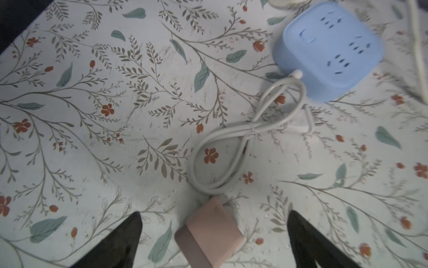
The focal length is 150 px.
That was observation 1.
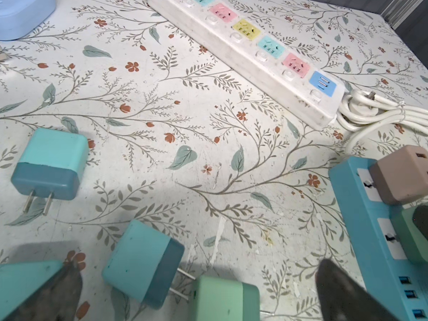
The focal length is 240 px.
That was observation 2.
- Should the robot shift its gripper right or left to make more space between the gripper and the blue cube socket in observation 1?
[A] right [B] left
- [B] left
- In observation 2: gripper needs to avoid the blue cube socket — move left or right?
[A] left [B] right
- [B] right
